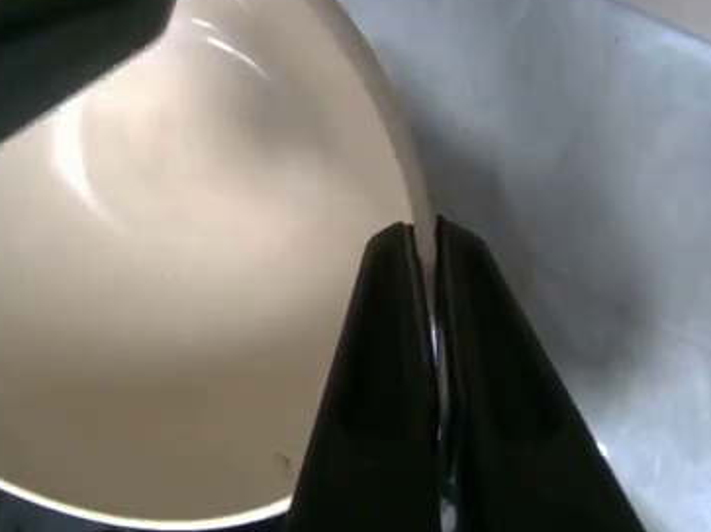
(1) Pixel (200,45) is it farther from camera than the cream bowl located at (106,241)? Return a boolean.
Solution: False
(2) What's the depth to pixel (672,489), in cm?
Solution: Estimated at 70.4 centimetres.
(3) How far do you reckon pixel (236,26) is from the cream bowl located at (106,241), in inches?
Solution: I get 2.9 inches.
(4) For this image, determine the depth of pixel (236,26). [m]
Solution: 0.147 metres, roughly.
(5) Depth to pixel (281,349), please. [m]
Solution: The camera is 0.167 metres from pixel (281,349).
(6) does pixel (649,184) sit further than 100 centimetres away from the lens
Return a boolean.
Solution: False
